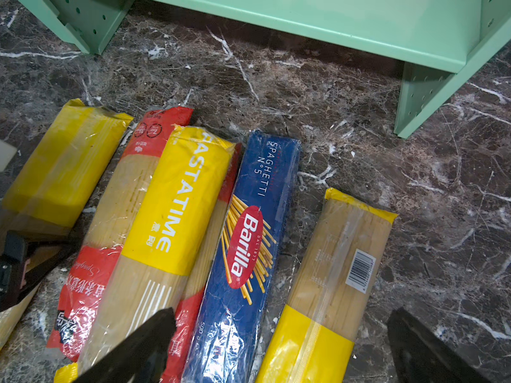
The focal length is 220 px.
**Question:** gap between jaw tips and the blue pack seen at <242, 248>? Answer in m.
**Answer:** ~0.14 m.

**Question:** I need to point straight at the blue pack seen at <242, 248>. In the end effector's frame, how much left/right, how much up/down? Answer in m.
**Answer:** 0.04 m to the left; 0.06 m down.

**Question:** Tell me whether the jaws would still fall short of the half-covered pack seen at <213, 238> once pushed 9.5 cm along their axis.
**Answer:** Yep.

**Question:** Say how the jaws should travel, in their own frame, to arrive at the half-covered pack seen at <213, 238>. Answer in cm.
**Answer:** 7 cm to the left; 6 cm down; 14 cm forward.

